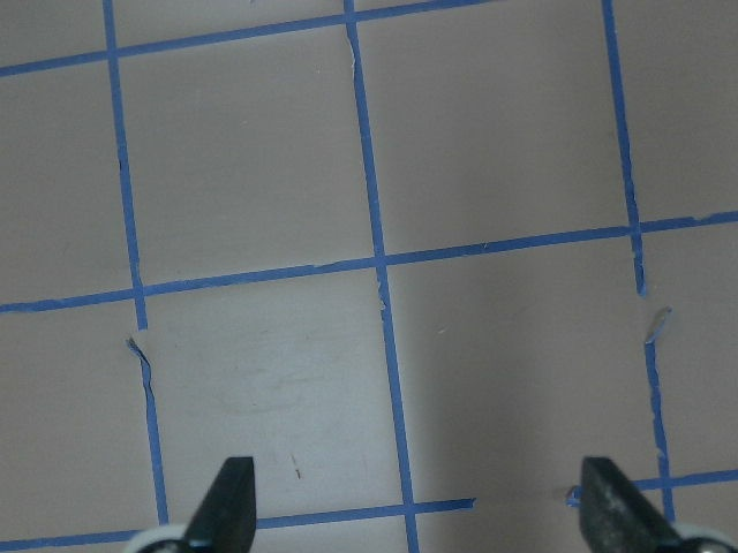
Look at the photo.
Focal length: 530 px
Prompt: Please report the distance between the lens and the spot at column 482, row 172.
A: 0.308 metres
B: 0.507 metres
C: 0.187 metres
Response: B

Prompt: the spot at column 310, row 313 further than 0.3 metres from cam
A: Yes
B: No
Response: A

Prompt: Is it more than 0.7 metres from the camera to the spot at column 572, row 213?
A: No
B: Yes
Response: A

